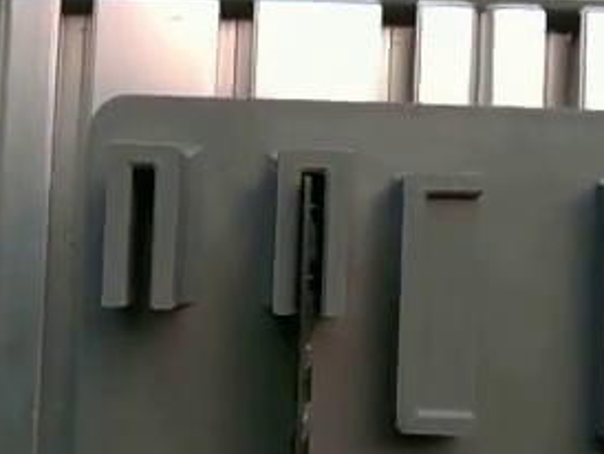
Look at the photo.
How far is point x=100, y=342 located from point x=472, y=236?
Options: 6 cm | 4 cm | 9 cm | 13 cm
9 cm
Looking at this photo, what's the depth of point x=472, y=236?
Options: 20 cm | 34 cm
20 cm
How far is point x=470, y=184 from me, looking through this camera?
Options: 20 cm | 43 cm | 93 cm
20 cm
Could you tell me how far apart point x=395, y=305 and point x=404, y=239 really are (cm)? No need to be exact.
2 cm
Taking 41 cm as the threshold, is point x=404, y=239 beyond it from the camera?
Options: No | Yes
No
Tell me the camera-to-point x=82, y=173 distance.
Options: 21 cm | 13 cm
21 cm
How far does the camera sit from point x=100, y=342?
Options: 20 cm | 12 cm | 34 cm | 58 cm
20 cm
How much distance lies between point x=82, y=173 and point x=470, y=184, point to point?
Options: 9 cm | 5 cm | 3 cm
9 cm
